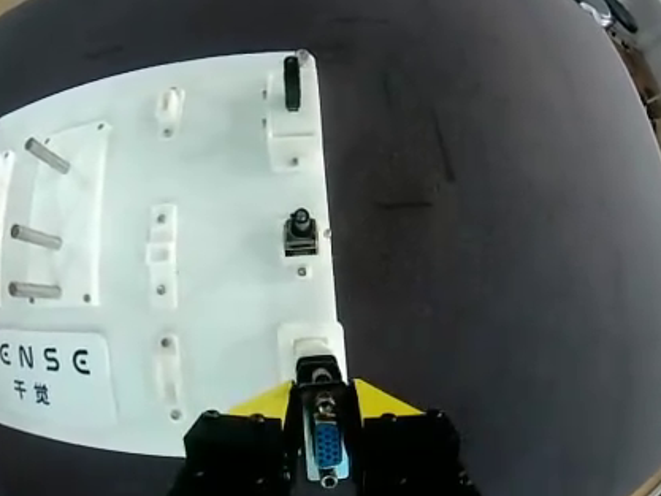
point (338,439) vs point (254,154) nearer	Point (338,439).
measured depth of point (114,411)	15.2 centimeters.
point (152,41) depth value	20.1 centimeters.
